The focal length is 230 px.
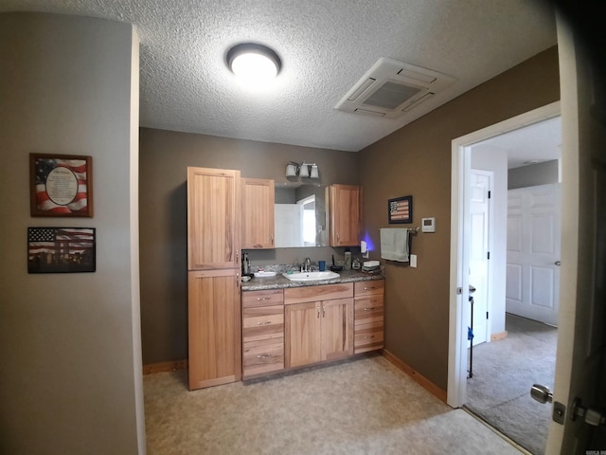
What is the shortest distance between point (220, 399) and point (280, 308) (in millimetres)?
917

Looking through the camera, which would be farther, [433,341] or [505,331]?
[505,331]

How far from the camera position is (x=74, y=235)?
3.84ft

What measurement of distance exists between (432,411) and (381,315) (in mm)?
975

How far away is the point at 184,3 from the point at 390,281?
111 inches

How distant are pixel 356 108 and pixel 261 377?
2.78 meters

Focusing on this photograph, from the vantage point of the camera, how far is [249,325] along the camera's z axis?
7.25 feet

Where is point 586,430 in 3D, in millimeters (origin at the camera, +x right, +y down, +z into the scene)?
(698, 500, 557)

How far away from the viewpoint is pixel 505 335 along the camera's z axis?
3129 mm

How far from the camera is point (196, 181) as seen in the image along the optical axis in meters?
2.13

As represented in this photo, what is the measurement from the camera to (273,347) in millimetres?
2270

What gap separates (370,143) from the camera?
297 centimetres

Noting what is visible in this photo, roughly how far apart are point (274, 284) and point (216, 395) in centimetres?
109

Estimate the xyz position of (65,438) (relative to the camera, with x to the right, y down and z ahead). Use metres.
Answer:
(-1.23, 1.09, 1.17)

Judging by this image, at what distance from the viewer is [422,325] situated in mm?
2215

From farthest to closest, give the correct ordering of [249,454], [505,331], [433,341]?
[505,331]
[433,341]
[249,454]

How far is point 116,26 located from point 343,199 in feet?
8.18

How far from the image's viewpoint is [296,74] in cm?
162

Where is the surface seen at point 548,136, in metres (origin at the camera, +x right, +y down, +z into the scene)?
(2.94, -1.08, 2.71)

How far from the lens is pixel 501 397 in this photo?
2.00 m

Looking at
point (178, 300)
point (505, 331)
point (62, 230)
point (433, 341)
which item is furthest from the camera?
point (505, 331)

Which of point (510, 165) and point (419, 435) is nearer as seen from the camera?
point (419, 435)

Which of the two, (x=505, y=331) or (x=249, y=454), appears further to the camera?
(x=505, y=331)
